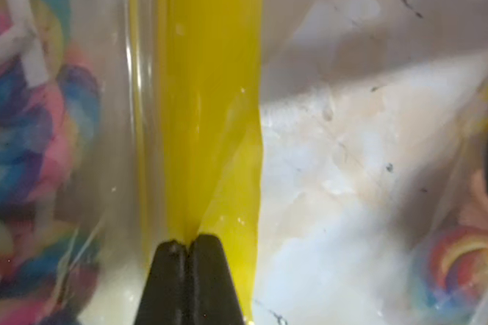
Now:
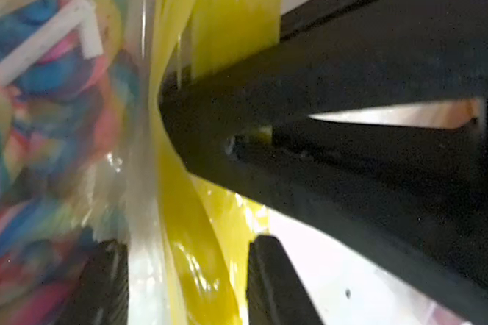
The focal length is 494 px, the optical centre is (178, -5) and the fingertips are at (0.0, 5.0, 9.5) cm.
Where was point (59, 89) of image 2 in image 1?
out of view
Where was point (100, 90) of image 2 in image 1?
[48, 108]
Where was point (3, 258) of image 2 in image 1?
out of view
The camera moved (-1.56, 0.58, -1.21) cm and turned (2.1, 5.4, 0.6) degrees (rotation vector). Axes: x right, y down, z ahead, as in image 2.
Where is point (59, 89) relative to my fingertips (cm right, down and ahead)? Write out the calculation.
Match in image 1: out of view, so can't triangulate
Estimated depth ≈ 8.3 cm
Right of the camera = (x - centre x) * depth / focal length = (59 - 178) * 8.3 / 494 = -2.0 cm
Down from the camera = (y - centre y) * depth / focal length = (89 - (-5)) * 8.3 / 494 = 1.6 cm
Offset = (right, down, depth) - fingertips = (-2.0, 1.6, 8.3) - (0.0, 5.0, 9.5) = (-2.0, -3.4, -1.2) cm
Between the fingers? no
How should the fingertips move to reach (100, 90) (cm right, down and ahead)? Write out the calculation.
Match in image 1: (48, 108)
Lens distortion: small
Without the rotation = (48, 108) rotated by (-2.1, -5.4, -0.6) degrees = (-3, 133)
Parallax in x = -3 - 100 = -103 px
Pixels from centre = -3 - 178 = -181 px
Depth = (focal length * move right - pixels from centre * move ahead) / parallax = (494 * (-1.56) - (-181) * (-1.21)) / (-103) = (-770.64 - 219.01) / (-103) = -989.65 / (-103) = 9.6 cm
Right of the camera = (x - centre x) * depth / focal length = (100 - 178) * 9.6 / 494 = -1.5 cm
Down from the camera = (y - centre y) * depth / focal length = (90 - (-5)) * 9.6 / 494 = 1.8 cm
Offset = (right, down, depth) - fingertips = (-1.5, 1.8, 9.6) - (0.0, 5.0, 9.5) = (-1.5, -3.2, 0.1) cm
Between the fingers? no
